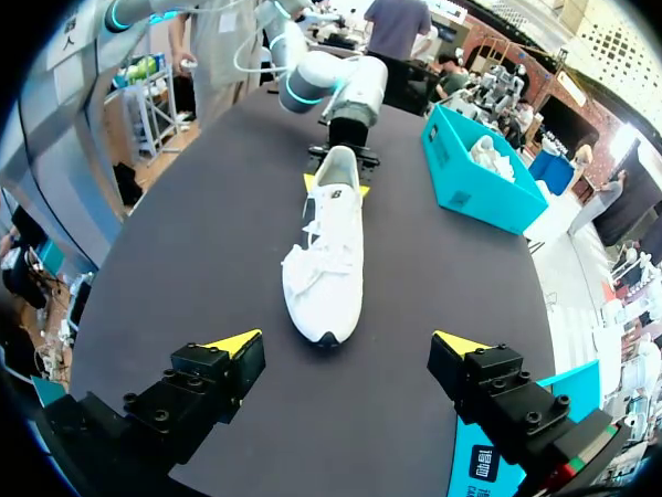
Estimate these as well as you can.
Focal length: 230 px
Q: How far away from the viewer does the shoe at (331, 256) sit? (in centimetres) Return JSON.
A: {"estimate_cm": 27.8}
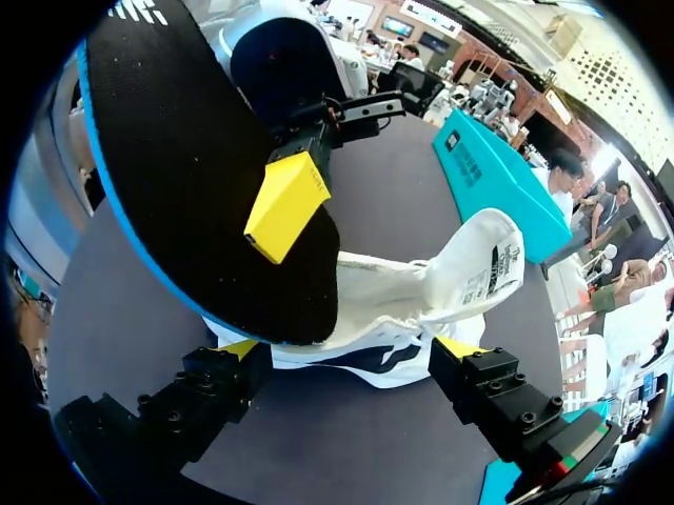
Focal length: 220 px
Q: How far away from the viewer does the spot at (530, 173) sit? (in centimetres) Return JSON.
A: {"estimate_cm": 48.2}
